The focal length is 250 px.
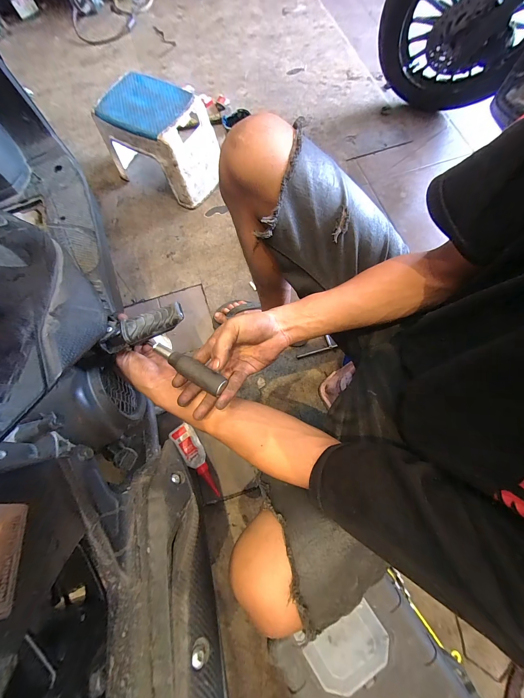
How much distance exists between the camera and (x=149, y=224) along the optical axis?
2.913ft

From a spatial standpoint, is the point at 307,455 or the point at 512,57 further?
the point at 512,57

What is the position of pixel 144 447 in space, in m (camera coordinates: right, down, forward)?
(-0.205, 0.172, 0.432)

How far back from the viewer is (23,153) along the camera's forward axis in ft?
1.841

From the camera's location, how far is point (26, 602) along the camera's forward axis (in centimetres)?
20.8

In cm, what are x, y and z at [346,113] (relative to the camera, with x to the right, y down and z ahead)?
(33.5, -93.3, 98.3)

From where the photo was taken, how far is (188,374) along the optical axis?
12.04 inches

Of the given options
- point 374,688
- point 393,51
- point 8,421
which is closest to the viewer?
point 8,421

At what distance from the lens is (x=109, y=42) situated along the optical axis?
1.425 m

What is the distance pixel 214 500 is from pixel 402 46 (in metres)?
1.450

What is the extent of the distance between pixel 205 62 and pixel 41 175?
1.262m

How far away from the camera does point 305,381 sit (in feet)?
2.239

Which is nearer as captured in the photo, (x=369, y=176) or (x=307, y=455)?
(x=307, y=455)

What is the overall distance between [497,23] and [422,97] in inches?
12.47

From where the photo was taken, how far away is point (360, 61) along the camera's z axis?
3.438ft

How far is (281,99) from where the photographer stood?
1.049 metres

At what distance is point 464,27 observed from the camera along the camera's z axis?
0.675 meters

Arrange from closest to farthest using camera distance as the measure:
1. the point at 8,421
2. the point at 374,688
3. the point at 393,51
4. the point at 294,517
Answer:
the point at 8,421 → the point at 294,517 → the point at 374,688 → the point at 393,51

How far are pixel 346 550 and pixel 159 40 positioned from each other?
7.786 ft

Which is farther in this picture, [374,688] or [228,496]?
[228,496]

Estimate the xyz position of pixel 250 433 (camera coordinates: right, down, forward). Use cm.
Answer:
(-1.4, 10.7, 31.5)

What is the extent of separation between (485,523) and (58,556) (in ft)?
1.230

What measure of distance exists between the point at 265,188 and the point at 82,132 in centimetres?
136.1
